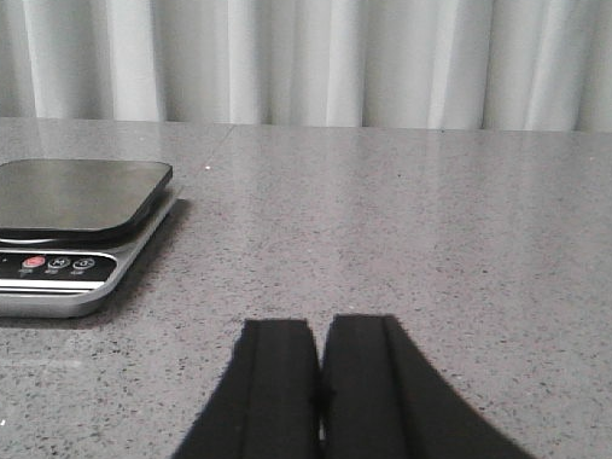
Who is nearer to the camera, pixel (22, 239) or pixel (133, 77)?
pixel (22, 239)
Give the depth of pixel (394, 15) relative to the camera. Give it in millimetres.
741
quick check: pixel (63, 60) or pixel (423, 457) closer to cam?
pixel (423, 457)
